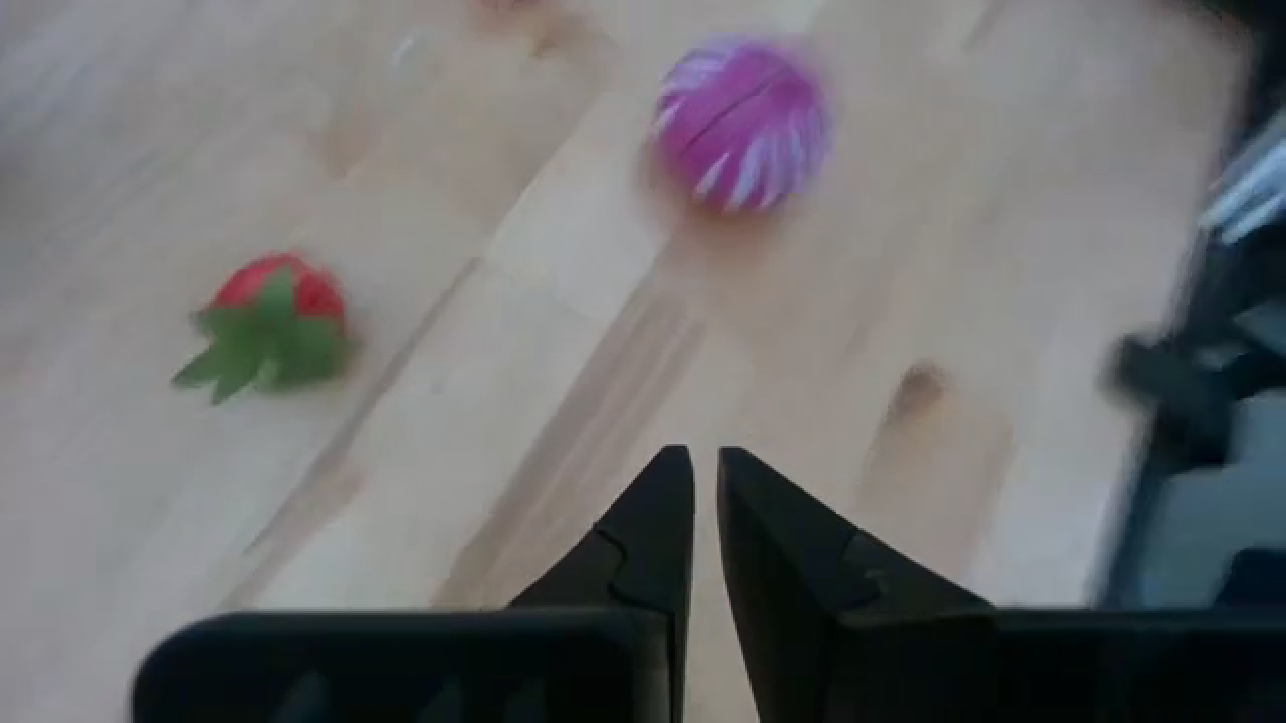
The width of the striped ball at column 744, row 131 is 4.8 centimeters.
The distance between the lens and the red toy strawberry at column 270, row 322 is 15.6 centimeters.
The distance of the red toy strawberry at column 270, row 322 from the striped ball at column 744, row 131 is about 13.8 centimeters.
